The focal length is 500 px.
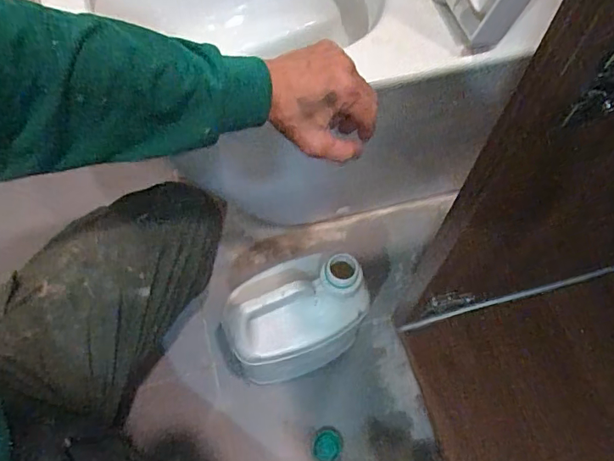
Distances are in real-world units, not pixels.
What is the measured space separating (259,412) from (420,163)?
44.5 centimetres

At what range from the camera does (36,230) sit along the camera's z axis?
81.6cm

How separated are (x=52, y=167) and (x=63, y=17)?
11.8cm

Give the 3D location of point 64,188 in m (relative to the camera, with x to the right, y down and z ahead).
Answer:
(-0.386, -0.067, 0.798)

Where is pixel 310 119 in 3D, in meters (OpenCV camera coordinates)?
(0.003, -0.100, 0.454)

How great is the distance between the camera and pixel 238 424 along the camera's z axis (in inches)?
29.08

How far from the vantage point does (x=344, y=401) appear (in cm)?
75.6

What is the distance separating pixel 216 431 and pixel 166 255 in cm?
29.4

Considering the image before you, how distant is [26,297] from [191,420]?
1.051ft

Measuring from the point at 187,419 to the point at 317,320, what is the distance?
29.1 centimetres

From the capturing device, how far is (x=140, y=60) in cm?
38.4

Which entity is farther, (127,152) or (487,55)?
(487,55)

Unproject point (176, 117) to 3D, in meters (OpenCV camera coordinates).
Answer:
(-0.109, -0.095, 0.420)

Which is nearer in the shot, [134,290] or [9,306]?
[9,306]

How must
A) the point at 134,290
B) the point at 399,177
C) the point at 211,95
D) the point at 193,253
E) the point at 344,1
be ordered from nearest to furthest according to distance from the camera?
the point at 211,95 < the point at 134,290 < the point at 193,253 < the point at 344,1 < the point at 399,177

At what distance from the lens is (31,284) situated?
0.536 m

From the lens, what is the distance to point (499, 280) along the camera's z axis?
570mm

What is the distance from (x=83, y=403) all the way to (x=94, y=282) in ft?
0.426

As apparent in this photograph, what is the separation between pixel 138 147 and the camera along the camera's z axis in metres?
0.429

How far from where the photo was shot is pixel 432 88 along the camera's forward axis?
0.606m

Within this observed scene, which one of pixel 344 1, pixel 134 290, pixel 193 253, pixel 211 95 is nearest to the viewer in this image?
pixel 211 95

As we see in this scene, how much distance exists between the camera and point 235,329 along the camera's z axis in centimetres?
58.7

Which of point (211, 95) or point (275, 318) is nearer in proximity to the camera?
point (211, 95)
